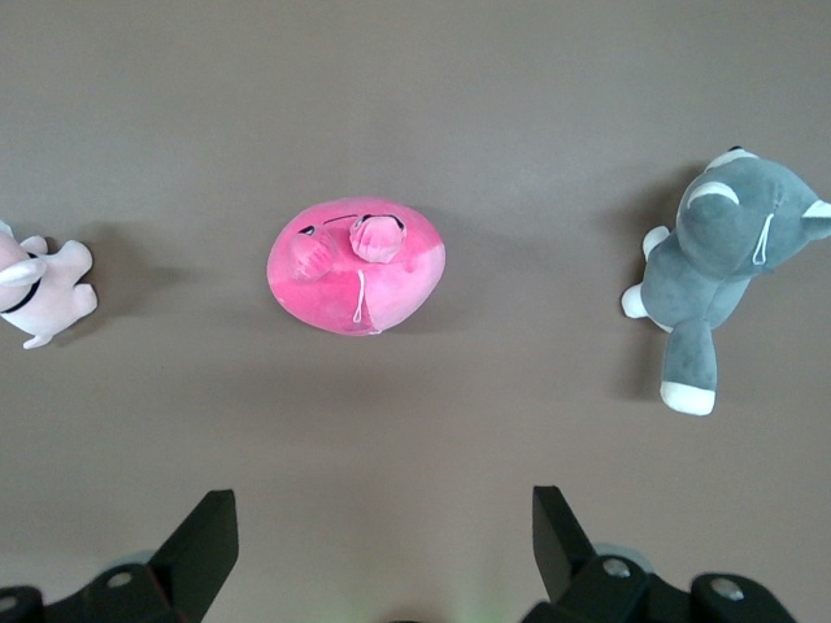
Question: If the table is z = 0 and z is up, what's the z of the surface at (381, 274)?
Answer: 14.2 cm.

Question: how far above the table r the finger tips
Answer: 46.7 cm.

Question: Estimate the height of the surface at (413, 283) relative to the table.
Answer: 11.4 cm.

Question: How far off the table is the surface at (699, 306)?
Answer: 9.1 cm.

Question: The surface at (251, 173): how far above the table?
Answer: 0.0 cm.

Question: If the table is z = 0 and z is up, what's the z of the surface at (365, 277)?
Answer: 14.5 cm.

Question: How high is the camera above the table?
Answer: 61.8 cm.

